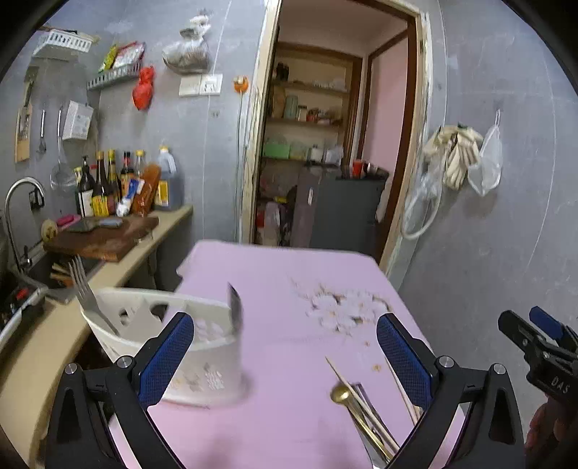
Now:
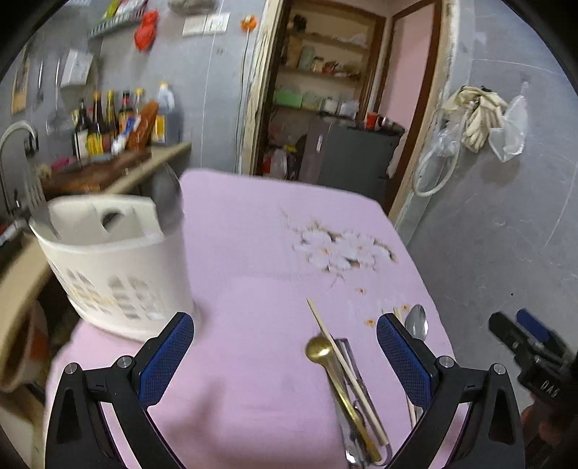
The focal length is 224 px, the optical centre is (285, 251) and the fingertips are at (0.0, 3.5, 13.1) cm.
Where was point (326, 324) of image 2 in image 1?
[342, 374]
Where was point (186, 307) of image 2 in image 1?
[236, 379]
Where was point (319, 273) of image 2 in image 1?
[331, 333]
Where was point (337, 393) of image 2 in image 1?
[358, 423]
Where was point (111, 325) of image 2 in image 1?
[176, 396]
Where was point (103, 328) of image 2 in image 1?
[171, 400]
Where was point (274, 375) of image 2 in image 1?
[311, 418]
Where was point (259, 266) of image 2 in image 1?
[282, 333]
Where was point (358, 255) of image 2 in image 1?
[361, 312]
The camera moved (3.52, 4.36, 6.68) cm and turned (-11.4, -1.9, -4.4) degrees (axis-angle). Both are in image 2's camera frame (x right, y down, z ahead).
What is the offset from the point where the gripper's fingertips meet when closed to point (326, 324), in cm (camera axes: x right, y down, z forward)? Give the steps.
Match in image 1: (342, 374)
Lens distortion: too large to triangulate
Estimated depth: about 24.2 cm
Right of the camera: about 4.7 cm
Down from the camera: about 8.4 cm
Offset = (right, down, depth) - fingertips = (4.7, 8.4, 24.2) - (0.0, 3.5, 13.1) = (4.7, 4.9, 11.1) cm
If I closed now, would that point be between the fingertips? no
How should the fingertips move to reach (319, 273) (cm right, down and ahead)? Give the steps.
Match in image 1: (331, 333)
Lens distortion: too large to triangulate
Estimated depth: about 31.0 cm
Right of the camera = (x - centre x) * depth / focal length = (319 - 285) * 31.0 / 224 = 4.7 cm
Down from the camera = (y - centre y) * depth / focal length = (273 - 251) * 31.0 / 224 = 3.0 cm
Offset = (right, down, depth) - fingertips = (4.7, 3.0, 31.0) - (0.0, 3.5, 13.1) = (4.7, -0.5, 17.9) cm
If I closed now, would that point be between the fingertips? no
